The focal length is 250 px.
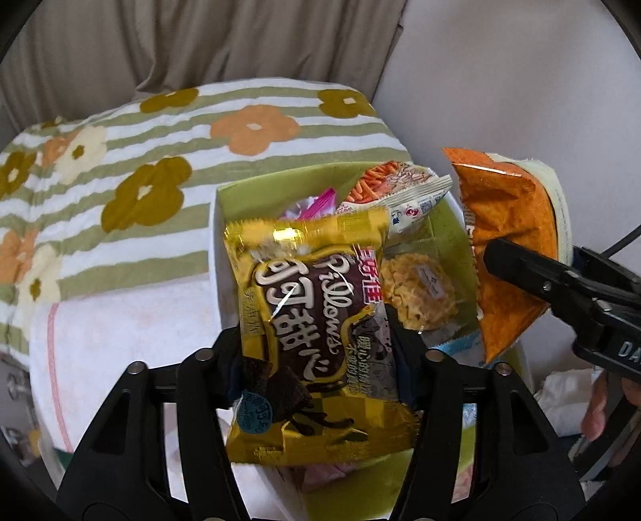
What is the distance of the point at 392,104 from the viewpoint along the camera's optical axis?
1.035 metres

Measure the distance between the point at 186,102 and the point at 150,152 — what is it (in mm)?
294

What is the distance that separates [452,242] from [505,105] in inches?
25.92

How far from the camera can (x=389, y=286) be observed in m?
0.228

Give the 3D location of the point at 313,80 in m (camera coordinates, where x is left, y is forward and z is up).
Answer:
(0.037, 1.097, 0.876)

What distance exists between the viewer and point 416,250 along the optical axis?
0.911 ft

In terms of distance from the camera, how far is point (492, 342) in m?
0.104

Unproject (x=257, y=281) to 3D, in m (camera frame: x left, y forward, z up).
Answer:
(0.023, 0.090, -0.013)

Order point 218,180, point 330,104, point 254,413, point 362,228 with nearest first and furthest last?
point 254,413
point 362,228
point 218,180
point 330,104

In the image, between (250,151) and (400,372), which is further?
(250,151)

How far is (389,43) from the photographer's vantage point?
33.71 inches

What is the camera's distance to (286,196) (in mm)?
247

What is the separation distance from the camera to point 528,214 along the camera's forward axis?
8.4 centimetres

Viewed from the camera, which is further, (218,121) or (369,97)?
(369,97)

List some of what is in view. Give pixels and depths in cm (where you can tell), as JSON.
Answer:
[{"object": "gold snack packet", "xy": [313, 321], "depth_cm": 8.4}, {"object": "clear-wrapped yellow cake", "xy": [417, 289]}, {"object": "folded quilt", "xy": [160, 160], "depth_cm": 60.2}, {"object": "green box", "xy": [240, 192], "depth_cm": 22.1}]

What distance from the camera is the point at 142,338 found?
234 millimetres

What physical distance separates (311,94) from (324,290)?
1.044 metres

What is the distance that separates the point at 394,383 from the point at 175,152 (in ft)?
2.649
